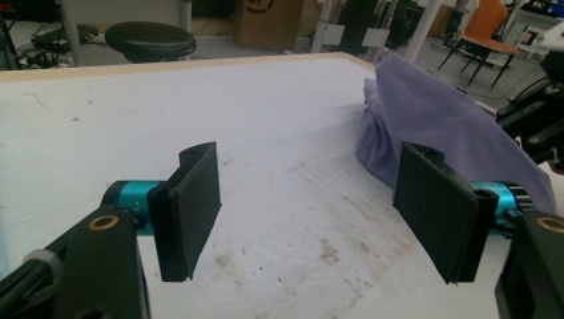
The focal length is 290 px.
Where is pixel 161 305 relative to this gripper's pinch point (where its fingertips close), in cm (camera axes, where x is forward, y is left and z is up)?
(4.5, 7.6, -7.3)

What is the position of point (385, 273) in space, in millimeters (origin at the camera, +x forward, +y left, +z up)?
(205, -73, -81)

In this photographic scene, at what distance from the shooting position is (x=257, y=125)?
32.9 cm

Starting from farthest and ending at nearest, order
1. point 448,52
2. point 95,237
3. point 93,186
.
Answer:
point 448,52, point 93,186, point 95,237

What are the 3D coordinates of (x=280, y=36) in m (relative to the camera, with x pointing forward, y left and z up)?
(2.556, 0.019, 1.090)

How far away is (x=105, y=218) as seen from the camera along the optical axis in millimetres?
68

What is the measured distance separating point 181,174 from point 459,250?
7.7 centimetres

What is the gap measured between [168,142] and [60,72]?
0.610 ft

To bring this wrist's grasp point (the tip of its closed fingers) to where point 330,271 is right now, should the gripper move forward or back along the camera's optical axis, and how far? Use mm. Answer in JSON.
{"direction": "forward", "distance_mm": 83}

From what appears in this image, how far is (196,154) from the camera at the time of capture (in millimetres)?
94

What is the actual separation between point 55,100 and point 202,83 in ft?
0.535

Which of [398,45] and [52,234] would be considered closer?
[52,234]

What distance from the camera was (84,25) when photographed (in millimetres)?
1453

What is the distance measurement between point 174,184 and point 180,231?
12 mm

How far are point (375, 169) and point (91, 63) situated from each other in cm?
191.4

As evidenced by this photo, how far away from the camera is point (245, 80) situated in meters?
0.424

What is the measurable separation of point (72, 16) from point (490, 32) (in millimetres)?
3741

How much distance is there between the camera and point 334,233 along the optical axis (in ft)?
0.737

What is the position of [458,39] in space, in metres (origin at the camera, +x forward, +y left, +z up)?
(3.221, -1.980, 1.352)

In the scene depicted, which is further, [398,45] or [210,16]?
[398,45]

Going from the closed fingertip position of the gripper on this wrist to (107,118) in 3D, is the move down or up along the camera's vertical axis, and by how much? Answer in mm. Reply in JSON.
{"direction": "up", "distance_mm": 47}

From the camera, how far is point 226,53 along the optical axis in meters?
2.331

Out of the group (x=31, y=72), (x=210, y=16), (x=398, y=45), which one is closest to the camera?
(x=31, y=72)

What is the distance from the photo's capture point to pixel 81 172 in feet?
0.730

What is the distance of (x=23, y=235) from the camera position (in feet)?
0.569

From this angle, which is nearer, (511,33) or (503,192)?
(503,192)

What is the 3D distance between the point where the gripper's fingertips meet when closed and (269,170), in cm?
15.7
